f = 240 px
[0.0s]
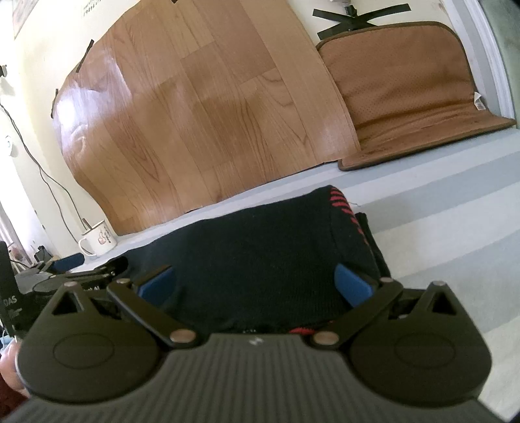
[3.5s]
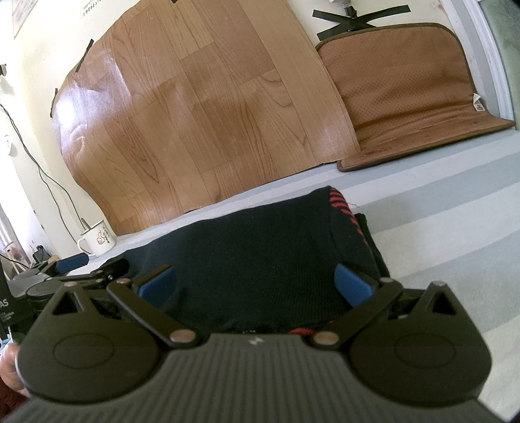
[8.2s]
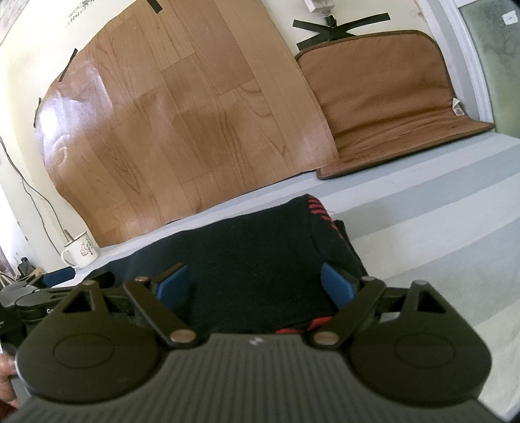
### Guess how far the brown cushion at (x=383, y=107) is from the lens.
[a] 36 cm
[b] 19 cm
a

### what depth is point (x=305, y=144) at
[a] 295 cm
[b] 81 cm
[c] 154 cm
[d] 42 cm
d

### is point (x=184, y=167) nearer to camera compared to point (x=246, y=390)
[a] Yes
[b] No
b

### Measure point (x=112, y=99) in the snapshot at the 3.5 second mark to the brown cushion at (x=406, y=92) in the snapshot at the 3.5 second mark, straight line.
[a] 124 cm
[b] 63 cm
b

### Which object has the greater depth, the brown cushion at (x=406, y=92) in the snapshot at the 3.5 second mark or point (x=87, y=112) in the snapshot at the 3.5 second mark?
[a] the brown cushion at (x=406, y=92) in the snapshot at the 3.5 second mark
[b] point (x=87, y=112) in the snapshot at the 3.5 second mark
b

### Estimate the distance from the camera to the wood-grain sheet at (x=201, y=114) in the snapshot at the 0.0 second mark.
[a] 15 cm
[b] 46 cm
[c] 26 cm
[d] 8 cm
b

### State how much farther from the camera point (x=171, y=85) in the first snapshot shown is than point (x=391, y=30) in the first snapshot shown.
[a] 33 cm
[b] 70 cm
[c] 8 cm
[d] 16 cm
d

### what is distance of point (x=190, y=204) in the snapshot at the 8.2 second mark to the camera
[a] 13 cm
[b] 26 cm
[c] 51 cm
c

